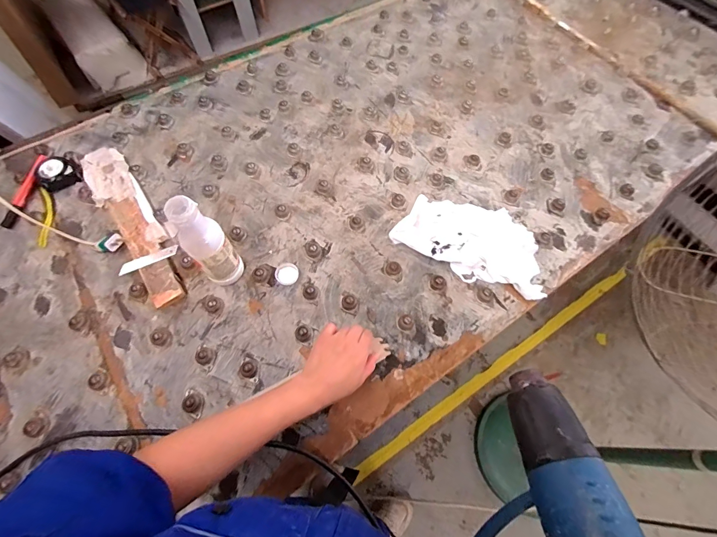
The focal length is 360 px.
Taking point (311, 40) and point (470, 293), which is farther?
point (311, 40)

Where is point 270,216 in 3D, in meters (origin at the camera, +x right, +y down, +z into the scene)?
(-0.164, -0.097, 0.672)

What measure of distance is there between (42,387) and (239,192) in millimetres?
435

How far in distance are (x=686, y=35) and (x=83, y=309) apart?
1392mm

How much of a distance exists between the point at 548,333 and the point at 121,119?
1.380 metres

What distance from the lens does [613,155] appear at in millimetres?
719

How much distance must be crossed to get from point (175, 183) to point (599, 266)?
135.6cm

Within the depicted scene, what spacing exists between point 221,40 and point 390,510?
1978mm

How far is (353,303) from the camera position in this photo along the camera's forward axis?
0.591 meters

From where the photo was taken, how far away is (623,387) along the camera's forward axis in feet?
3.784

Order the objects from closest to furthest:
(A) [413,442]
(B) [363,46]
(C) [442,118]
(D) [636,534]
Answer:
(D) [636,534], (C) [442,118], (B) [363,46], (A) [413,442]

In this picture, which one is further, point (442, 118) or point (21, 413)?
point (442, 118)

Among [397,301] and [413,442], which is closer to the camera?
[397,301]

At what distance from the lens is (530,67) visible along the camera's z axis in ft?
2.710

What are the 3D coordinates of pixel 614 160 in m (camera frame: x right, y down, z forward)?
(0.508, -0.214, 0.714)

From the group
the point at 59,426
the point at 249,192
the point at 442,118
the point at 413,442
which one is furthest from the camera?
the point at 413,442

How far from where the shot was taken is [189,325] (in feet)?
1.926

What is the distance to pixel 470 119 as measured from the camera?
769 mm

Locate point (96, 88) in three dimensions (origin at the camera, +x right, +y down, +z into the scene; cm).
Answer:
(-114.9, -79.3, 158.5)

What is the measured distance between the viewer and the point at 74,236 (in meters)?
0.651

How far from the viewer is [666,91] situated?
781 millimetres

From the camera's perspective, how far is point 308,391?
0.438 metres

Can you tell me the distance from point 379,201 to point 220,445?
18.94 inches
